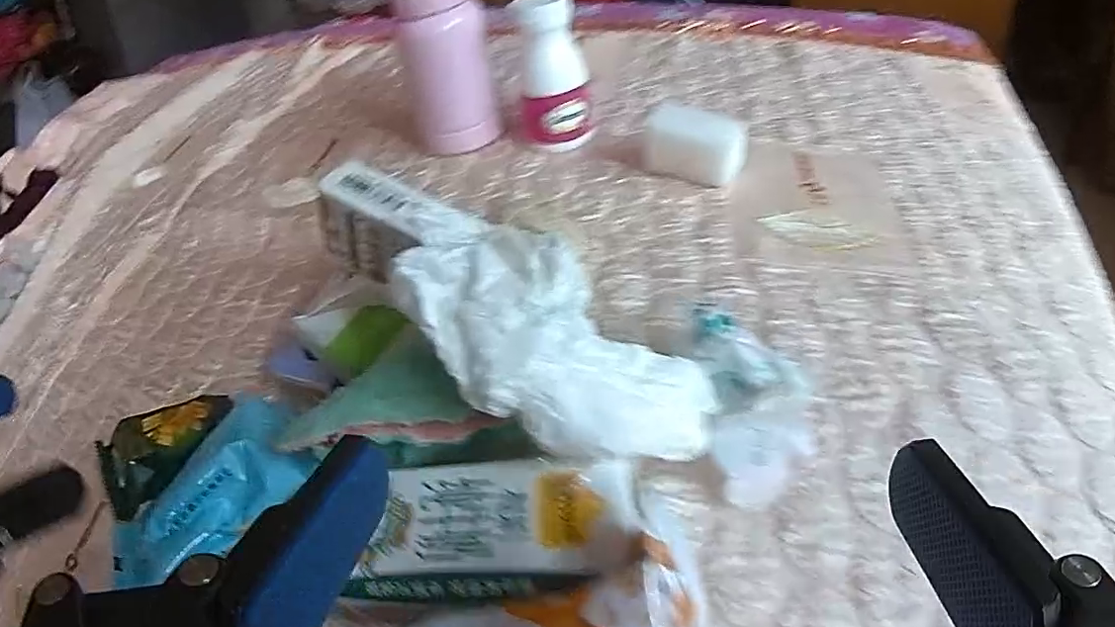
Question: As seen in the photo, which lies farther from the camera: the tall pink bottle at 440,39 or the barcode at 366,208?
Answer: tall pink bottle

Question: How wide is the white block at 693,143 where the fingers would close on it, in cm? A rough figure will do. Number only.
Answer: 5

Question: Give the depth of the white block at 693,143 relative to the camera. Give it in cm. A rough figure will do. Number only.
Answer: 36

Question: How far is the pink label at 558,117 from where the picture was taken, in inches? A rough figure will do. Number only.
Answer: 16

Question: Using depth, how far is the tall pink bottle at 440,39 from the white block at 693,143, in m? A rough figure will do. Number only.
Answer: 0.18

